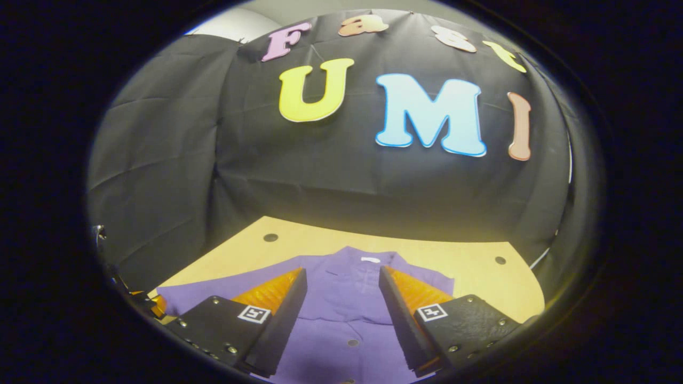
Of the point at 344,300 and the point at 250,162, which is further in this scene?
the point at 250,162

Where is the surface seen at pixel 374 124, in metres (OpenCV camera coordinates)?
(0.099, -0.253, 0.474)

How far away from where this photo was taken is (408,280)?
11.4 cm

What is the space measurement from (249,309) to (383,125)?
1.778ft

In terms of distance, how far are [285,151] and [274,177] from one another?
0.428 feet

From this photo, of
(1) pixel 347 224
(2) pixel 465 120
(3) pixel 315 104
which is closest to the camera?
(2) pixel 465 120

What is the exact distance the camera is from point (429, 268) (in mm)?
409

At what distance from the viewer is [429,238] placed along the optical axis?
54.7cm

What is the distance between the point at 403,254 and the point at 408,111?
497 mm

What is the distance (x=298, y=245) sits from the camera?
1.701 ft

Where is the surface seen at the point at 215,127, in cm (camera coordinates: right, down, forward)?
(-68.8, -42.6, 66.6)

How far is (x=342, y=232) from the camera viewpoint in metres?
0.614

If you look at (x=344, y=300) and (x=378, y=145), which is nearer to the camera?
(x=344, y=300)

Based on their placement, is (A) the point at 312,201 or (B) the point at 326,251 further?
(A) the point at 312,201

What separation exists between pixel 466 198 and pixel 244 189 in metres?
0.889

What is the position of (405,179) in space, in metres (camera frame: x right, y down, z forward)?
(0.194, -0.061, 0.498)

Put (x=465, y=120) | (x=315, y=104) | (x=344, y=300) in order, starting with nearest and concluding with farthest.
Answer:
(x=344, y=300)
(x=465, y=120)
(x=315, y=104)

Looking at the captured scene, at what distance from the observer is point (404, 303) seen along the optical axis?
0.273ft

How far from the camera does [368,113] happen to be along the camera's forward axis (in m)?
0.469

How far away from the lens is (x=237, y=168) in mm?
668

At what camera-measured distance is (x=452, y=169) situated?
0.439 metres

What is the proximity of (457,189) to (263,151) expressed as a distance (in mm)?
713

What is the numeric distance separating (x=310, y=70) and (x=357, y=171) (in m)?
0.467
